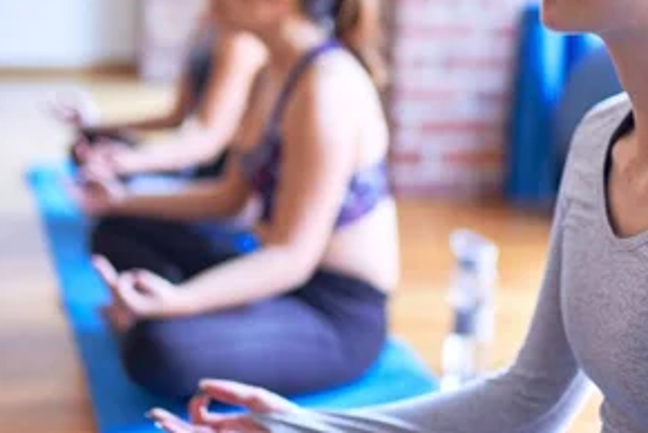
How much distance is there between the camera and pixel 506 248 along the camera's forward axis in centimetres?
363

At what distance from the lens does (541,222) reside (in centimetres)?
396

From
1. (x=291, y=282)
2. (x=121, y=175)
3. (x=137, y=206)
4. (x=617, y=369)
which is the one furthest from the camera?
(x=121, y=175)

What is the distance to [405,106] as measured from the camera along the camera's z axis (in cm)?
414

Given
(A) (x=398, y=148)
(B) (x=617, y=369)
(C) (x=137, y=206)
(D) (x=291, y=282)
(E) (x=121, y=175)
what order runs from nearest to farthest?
(B) (x=617, y=369), (D) (x=291, y=282), (C) (x=137, y=206), (E) (x=121, y=175), (A) (x=398, y=148)

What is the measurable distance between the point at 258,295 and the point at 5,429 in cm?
50

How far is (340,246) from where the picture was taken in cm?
239

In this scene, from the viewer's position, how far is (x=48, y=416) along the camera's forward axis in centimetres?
241

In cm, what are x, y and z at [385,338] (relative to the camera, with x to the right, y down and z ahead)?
(12, 23, 254)

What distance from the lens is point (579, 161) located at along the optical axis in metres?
1.25

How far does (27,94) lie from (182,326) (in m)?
4.14

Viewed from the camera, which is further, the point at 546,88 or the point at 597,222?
the point at 546,88

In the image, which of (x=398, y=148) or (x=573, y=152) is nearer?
(x=573, y=152)

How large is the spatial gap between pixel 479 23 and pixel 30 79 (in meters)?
3.18

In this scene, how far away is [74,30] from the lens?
6.84 metres

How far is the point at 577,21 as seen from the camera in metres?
1.07

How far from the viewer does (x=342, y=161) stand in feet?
7.42

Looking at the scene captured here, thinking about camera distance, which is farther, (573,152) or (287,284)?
(287,284)

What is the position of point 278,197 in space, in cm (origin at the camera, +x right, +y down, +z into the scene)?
(-8, -3, 235)

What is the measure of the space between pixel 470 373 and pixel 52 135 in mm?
2951

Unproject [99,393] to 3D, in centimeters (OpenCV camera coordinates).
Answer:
(-41, 33, 247)

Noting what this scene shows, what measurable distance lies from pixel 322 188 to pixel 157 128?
152cm

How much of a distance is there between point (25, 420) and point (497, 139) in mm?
2252
